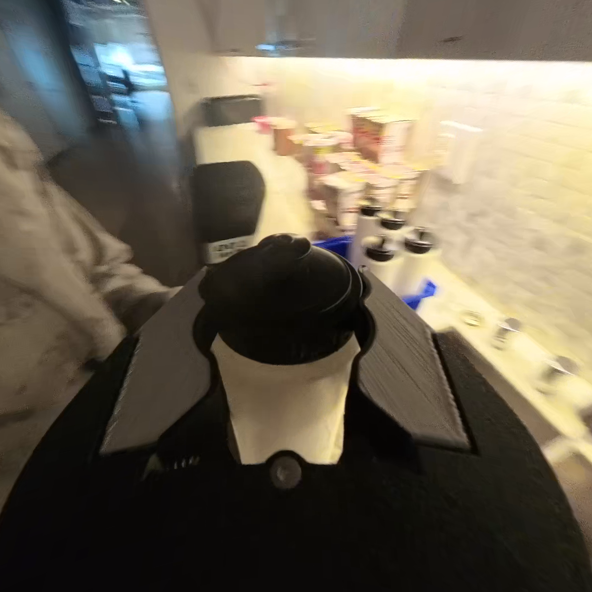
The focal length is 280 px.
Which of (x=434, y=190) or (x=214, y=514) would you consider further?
(x=434, y=190)

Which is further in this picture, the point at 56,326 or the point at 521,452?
the point at 56,326

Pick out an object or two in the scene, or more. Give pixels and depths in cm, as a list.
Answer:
- black bin (226, 201): 16.8 cm
- white bottle (287, 404): 11.8 cm

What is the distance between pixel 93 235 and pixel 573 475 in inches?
31.54

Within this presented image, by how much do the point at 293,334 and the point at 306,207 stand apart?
1084 millimetres

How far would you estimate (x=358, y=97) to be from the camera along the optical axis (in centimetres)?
101.7

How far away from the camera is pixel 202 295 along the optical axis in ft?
0.35

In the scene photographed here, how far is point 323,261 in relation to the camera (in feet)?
0.37

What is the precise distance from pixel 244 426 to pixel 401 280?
49.3 centimetres

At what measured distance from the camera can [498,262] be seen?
635 millimetres

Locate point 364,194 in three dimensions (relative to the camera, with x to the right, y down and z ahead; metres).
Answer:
(0.184, -0.275, 0.754)

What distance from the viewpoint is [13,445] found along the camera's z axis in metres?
0.16

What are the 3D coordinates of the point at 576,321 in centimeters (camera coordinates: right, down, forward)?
(50.8, 4.5, 51.7)

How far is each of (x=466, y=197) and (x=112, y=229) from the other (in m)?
3.21

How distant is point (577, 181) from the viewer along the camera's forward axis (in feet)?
1.54

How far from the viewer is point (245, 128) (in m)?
2.27

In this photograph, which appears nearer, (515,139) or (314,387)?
(314,387)

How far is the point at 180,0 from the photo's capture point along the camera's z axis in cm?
211.0
